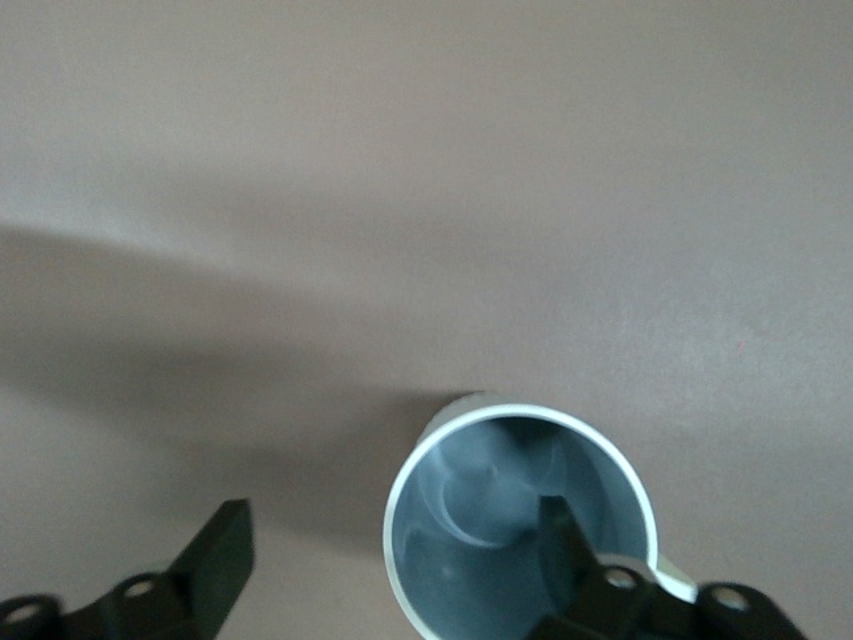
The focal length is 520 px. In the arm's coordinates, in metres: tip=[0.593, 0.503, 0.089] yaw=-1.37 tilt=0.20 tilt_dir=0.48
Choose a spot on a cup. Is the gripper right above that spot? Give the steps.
Cup: at (508, 534)
Spot straight below the gripper: (401, 495)
Offset right in the image ~ 0.042 m
Offset up in the image ~ -0.032 m
Image right, in the arm's axes = (cos(yaw), sin(yaw)) = (cos(-1.37), sin(-1.37)) = (0.199, -0.980)
Image up, in the arm's axes = (-sin(yaw), cos(yaw)) = (0.980, 0.199)
Move = offset right * image right + offset up * image up = 0.042 * (0.199, -0.980) + (-0.032) * (0.980, 0.199) = (-0.023, -0.048) m
New position = tip + move = (0.593, 0.503) + (-0.023, -0.048) = (0.570, 0.455) m
Distance to move = sqrt((-0.023)**2 + (-0.048)**2) = 0.053 m
Lined up (within 0.02 m)? 0.053 >= 0.02, so no
